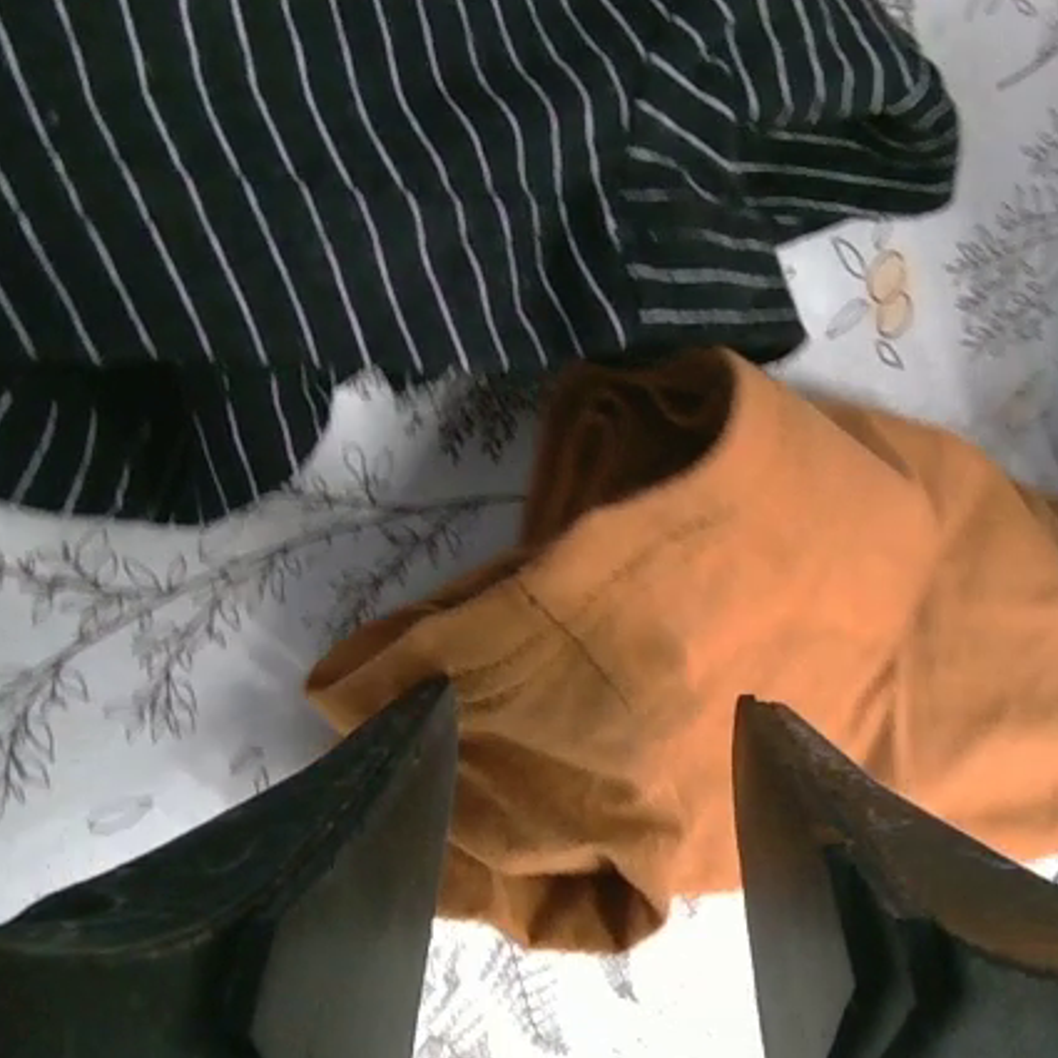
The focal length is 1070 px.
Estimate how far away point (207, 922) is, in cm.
7.1
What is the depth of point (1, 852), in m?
0.14
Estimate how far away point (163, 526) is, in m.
0.13
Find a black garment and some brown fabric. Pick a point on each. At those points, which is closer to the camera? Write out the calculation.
Black garment: pixel (16, 230), depth ~ 9.5 cm
Brown fabric: pixel (780, 548), depth ~ 16.3 cm
Depths: 9.5 < 16.3
Closer to the camera: black garment
